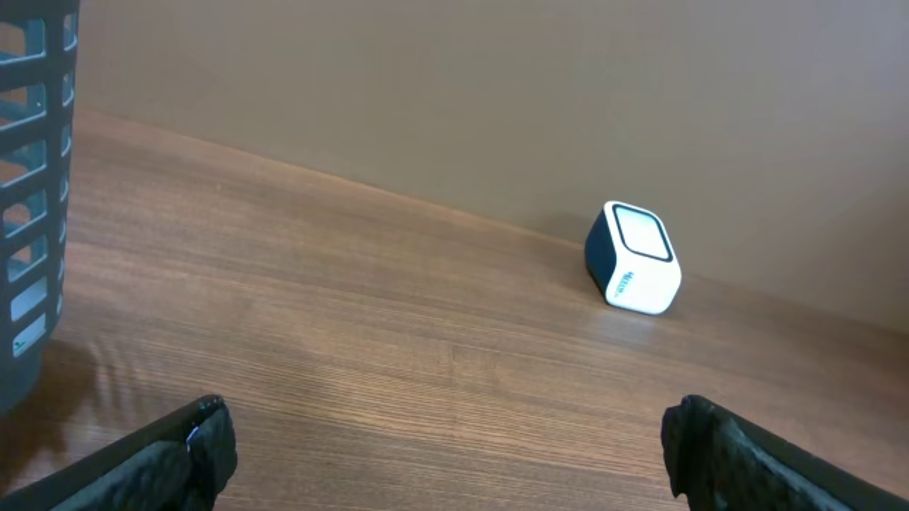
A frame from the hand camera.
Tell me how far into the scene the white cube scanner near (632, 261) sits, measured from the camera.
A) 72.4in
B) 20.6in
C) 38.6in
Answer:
B) 20.6in
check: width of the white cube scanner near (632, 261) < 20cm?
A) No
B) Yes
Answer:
B) Yes
